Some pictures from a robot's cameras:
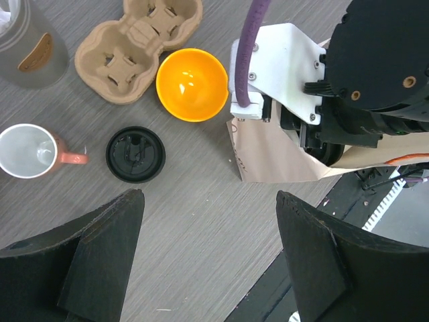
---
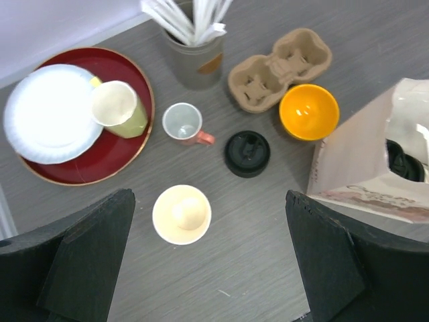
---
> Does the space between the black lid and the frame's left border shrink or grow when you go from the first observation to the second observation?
Grow.
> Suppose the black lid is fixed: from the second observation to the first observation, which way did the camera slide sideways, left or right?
Right.
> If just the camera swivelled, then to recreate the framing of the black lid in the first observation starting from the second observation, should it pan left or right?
Right.
